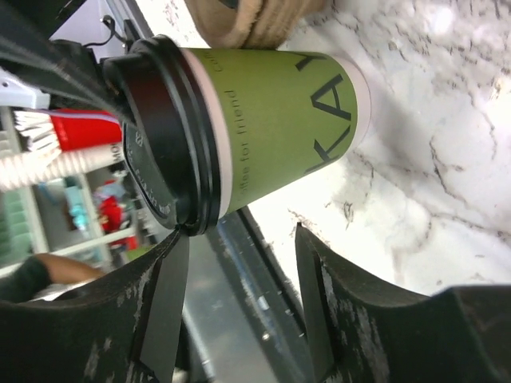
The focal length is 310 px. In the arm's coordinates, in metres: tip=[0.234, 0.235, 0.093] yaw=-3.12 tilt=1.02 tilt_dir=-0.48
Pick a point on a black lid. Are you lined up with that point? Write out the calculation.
Black lid: pixel (171, 147)
Spot straight below the gripper: (363, 189)
Gap right in the picture ≈ 0.002 m
Gap up in the picture ≈ 0.049 m
Picture right, in the arm's axes = (cos(yaw), sin(yaw)) = (cos(-3.12), sin(-3.12)) = (-1.000, -0.022)
Picture up, in the arm's axes = (-sin(yaw), cos(yaw)) = (0.022, -1.000)
Move = gap right × picture right + gap up × picture up = 0.002 × (-1.000, -0.022) + 0.049 × (0.022, -1.000) = (-0.001, -0.049) m
Goal = tip + move = (0.234, 0.235) + (-0.001, -0.049) = (0.233, 0.186) m
Distance to move = √((-0.001)² + (-0.049)²) = 0.049 m
Lined up (within 0.02 m)? 0.049 ≥ 0.02, so no
